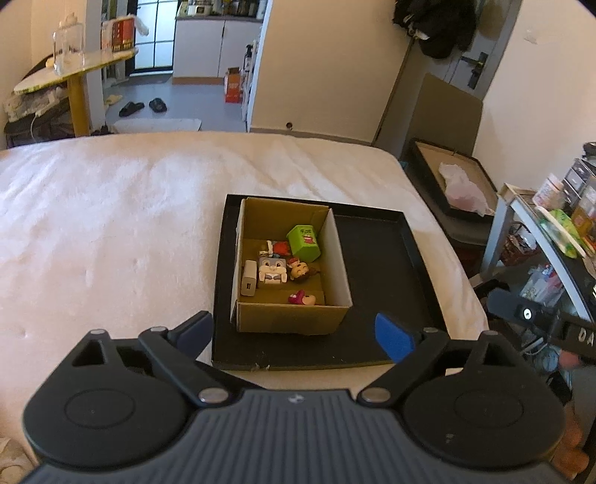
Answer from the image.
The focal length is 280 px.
Where in the image do you see a green cube, and how far from the camera (in centimetres)? Answer in JSON.
=> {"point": [304, 242], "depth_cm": 45.4}
Point to a cardboard box, then give the depth in centimetres. Answer in JSON.
=> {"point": [291, 317], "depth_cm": 34.9}
Does point (x=130, y=276) fall at a range of less than 20 centimetres from the camera? Answer in JSON.
=> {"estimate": false}
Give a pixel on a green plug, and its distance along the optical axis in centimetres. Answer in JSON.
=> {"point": null, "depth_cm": null}
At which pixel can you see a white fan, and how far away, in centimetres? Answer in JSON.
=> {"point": null, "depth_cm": null}
